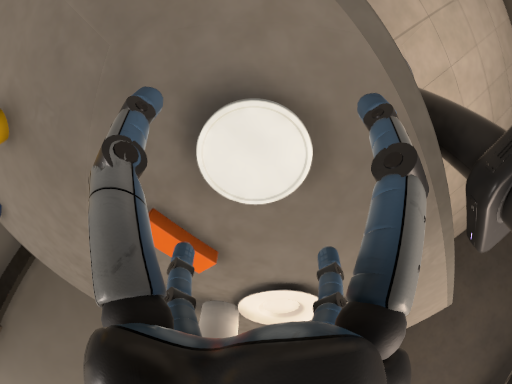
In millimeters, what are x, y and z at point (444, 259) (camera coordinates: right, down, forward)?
(482, 173, 386)

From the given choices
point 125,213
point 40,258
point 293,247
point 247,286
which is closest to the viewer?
point 125,213

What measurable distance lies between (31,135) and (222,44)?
35.3cm

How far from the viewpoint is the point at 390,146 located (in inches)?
2.53

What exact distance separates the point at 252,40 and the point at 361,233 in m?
0.311

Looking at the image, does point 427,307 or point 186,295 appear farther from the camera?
point 427,307

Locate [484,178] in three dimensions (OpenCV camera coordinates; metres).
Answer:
(0.415, -0.025, 0.235)

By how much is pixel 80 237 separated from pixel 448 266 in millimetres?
931

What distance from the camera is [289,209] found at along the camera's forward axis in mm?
290

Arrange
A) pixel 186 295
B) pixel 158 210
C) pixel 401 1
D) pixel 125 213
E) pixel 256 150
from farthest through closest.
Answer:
pixel 401 1 > pixel 158 210 > pixel 256 150 > pixel 186 295 > pixel 125 213

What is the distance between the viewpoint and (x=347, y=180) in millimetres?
260

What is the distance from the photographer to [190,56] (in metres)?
0.178

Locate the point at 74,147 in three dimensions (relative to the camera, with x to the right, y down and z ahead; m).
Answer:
(-0.266, -0.065, 0.234)

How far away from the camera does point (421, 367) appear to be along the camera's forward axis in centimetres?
104.8

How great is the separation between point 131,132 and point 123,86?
188 mm

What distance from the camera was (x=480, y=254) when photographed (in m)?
1.219

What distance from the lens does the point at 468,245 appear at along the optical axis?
4.527ft

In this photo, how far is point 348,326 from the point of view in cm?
4.0

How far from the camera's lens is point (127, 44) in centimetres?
16.4

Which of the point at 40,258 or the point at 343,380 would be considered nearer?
the point at 343,380

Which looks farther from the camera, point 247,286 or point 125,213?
point 247,286

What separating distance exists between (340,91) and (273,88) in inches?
2.76

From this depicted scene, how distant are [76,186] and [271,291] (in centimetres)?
40.9
